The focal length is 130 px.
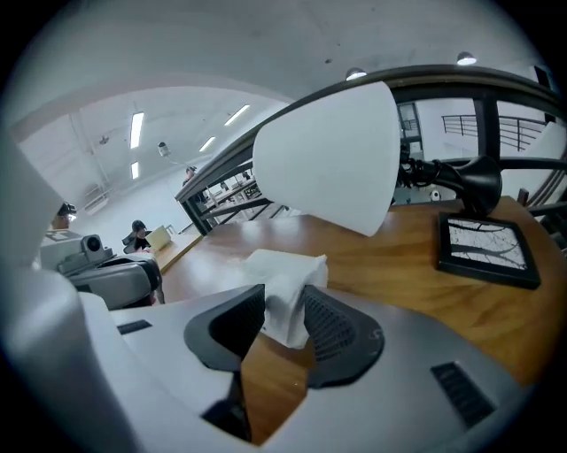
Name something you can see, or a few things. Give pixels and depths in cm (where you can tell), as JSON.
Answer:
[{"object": "container", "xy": [329, 155], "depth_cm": 11.4}, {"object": "packet", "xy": [285, 280]}]

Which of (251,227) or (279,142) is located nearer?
(279,142)

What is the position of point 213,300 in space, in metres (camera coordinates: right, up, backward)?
(-0.041, -0.044, -0.066)

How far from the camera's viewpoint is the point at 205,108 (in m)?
2.712

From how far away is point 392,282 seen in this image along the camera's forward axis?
118 millimetres

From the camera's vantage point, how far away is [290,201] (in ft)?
0.609

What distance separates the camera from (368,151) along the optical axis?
9.1 centimetres

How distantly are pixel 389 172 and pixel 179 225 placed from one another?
5574mm

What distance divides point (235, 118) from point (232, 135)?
653 millimetres

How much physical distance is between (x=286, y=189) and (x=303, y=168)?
1.60 inches

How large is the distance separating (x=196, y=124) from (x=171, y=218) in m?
3.238

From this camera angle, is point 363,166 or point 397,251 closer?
point 363,166

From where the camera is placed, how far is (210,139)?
4009mm

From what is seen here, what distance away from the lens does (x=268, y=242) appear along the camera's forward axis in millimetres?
298

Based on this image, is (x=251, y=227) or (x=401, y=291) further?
(x=251, y=227)

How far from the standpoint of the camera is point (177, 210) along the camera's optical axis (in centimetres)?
406.9

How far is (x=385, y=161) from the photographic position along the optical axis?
8.4cm

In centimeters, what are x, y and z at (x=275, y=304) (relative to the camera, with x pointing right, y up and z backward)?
(-0.8, -6.6, -9.8)
